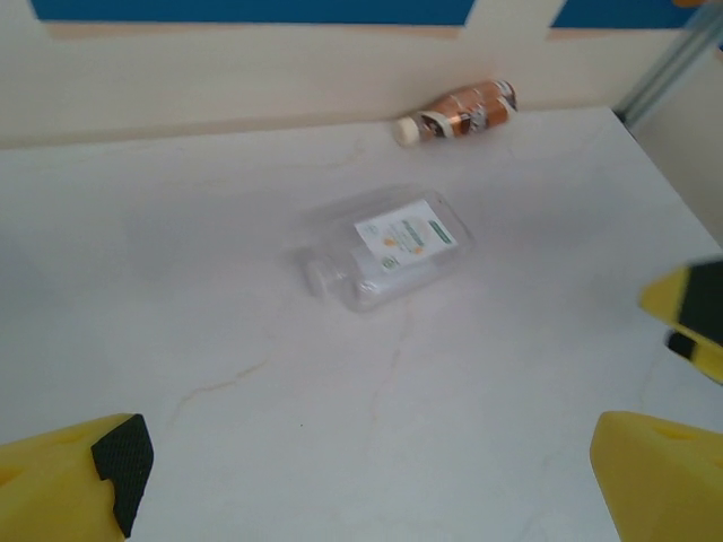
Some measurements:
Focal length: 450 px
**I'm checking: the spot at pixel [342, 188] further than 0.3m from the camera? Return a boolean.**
True

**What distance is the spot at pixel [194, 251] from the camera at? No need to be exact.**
Approx. 0.43m.

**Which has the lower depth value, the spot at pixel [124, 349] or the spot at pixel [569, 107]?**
The spot at pixel [124, 349].

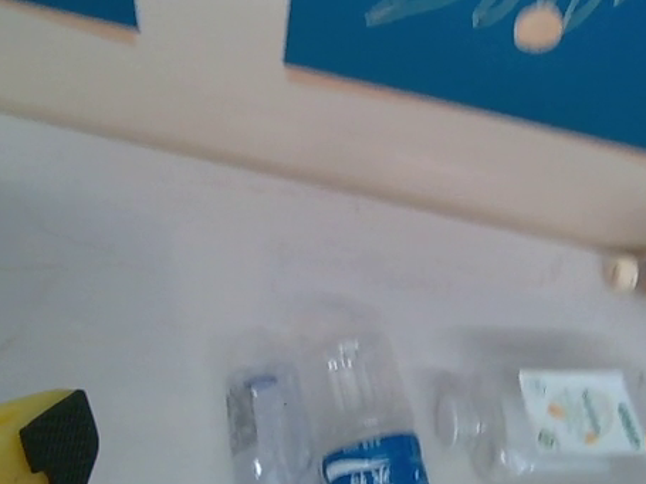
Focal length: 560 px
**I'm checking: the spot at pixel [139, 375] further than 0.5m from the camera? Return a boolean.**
False

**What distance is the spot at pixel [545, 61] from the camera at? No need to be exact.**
Approx. 0.42m.

